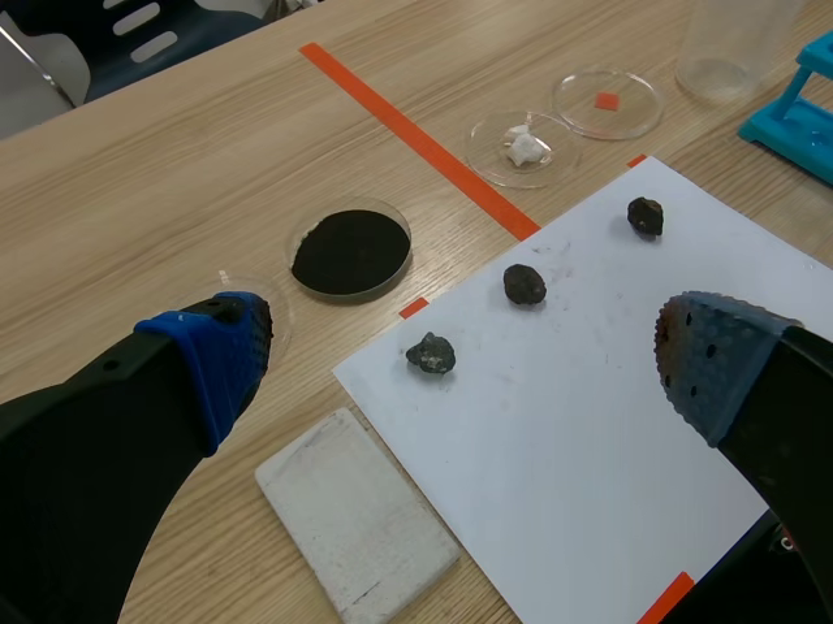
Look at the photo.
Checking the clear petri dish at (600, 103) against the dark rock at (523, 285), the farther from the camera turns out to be the clear petri dish.
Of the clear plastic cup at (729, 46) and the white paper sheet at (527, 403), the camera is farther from the clear plastic cup.
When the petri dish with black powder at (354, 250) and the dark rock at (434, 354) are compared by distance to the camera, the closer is the dark rock.
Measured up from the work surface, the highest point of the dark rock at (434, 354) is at 1.7 centimetres.
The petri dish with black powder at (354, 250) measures 8.9 centimetres across.
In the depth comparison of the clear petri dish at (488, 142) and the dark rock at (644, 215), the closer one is the dark rock.
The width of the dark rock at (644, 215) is 2.2 centimetres.
